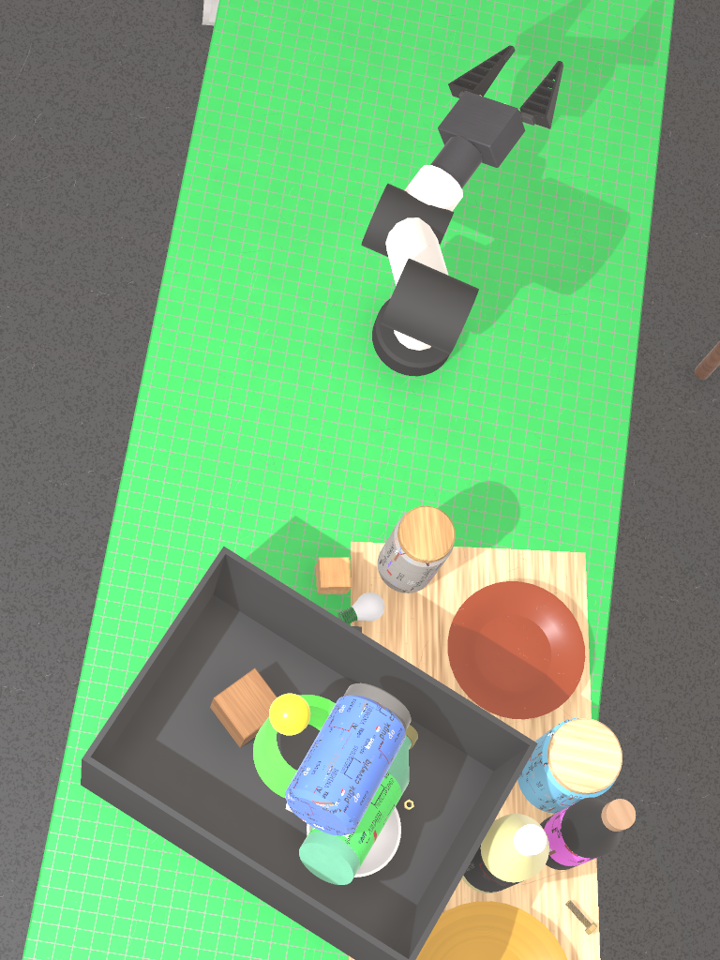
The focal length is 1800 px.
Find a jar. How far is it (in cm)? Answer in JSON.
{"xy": [416, 549], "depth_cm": 191.6}
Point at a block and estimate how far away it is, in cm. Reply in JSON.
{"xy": [244, 707], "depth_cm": 191.5}
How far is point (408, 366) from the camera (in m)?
2.097
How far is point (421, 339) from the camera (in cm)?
187.4
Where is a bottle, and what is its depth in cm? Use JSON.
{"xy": [508, 854], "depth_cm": 179.8}
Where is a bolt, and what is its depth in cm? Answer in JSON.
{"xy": [581, 918], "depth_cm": 194.9}
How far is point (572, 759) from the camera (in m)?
1.869
